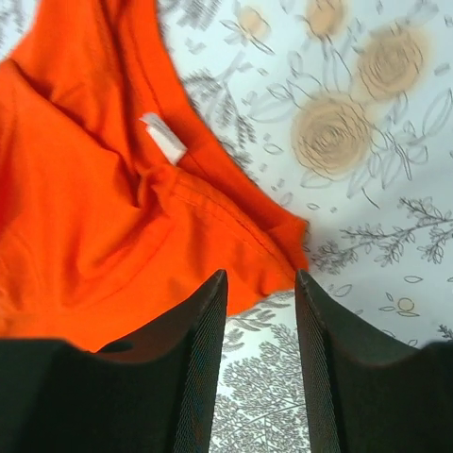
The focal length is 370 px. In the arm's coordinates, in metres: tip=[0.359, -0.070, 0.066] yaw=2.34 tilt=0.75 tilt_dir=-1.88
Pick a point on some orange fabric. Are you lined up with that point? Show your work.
Orange fabric: pixel (90, 235)
Going straight down, the gripper lands at: (301, 246)
Gap right in the picture ≈ -0.147 m
Gap up in the picture ≈ -0.007 m, ignoring height (the point only appears above the landing spot because of the viewpoint)
Picture right, in the arm's axes = (cos(yaw), sin(yaw)) = (cos(2.34), sin(2.34)) = (-0.696, 0.718)
Picture up, in the arm's axes = (-sin(yaw), cos(yaw)) = (-0.718, -0.696)
Move = gap right × picture right + gap up × picture up = -0.147 × (-0.696, 0.718) + (-0.007) × (-0.718, -0.696) = (0.107, -0.101) m
Target = tip + move = (0.359, -0.070) + (0.107, -0.101) = (0.466, -0.171) m
Distance to move = √(0.107² + (-0.101)²) = 0.147 m
Lined up (within 0.02 m)? 0.147 ≥ 0.02, so no
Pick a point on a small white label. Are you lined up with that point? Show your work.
Small white label: pixel (174, 150)
Going straight down, the gripper lands at: (301, 246)
Gap right in the picture ≈ -0.070 m
Gap up in the picture ≈ 0.050 m
Picture right, in the arm's axes = (cos(yaw), sin(yaw)) = (cos(2.34), sin(2.34)) = (-0.696, 0.718)
Picture up, in the arm's axes = (-sin(yaw), cos(yaw)) = (-0.718, -0.696)
Move = gap right × picture right + gap up × picture up = -0.070 × (-0.696, 0.718) + 0.050 × (-0.718, -0.696) = (0.013, -0.085) m
Target = tip + move = (0.359, -0.070) + (0.013, -0.085) = (0.372, -0.155) m
Distance to move = √(0.013² + (-0.085)²) = 0.086 m
Lined up (within 0.02 m)? 0.086 ≥ 0.02, so no
